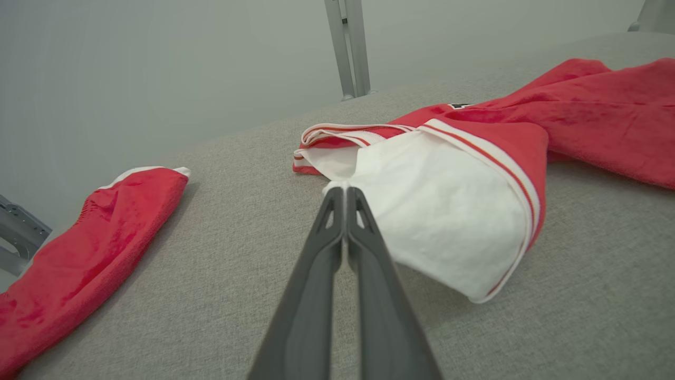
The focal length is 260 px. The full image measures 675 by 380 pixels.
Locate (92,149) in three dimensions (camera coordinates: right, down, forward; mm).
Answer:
(-637, -86, 648)

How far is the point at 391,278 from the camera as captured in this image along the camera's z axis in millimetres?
68

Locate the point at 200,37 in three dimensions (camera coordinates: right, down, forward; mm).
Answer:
(-302, -322, 561)

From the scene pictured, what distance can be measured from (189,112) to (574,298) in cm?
76.7

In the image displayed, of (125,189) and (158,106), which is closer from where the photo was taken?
(125,189)

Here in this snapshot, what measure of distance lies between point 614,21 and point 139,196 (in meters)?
1.30

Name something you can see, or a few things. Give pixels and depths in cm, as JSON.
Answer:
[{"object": "metal post", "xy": [348, 48], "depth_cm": 64.9}]

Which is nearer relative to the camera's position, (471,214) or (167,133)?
(471,214)

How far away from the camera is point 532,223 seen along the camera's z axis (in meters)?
0.13

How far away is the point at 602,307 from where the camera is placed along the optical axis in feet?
0.47

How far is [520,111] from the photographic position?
0.19 meters

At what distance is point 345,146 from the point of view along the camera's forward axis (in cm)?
24.8

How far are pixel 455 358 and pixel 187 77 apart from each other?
715 millimetres

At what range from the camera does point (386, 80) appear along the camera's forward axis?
0.71m

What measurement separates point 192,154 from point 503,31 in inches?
33.12

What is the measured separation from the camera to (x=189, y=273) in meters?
0.21

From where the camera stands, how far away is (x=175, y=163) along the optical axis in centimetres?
36.6

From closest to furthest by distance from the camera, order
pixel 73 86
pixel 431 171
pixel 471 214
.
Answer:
1. pixel 471 214
2. pixel 431 171
3. pixel 73 86
